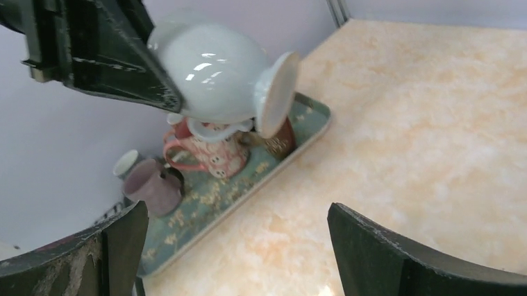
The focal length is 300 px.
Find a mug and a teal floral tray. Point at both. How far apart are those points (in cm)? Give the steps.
Mug: at (221, 156), depth ≈ 52.0 cm
Teal floral tray: at (214, 195), depth ≈ 55.2 cm
Gap in the image plane ≈ 7.3 cm
Depth gap = 55.2 - 52.0 = 3.2 cm
Total distance = √(gap in the image plane² + depth gap²) = √(7.3² + 3.2²) = 8.0 cm
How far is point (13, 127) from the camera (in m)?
0.574
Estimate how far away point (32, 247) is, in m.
0.693
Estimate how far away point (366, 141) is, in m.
0.456
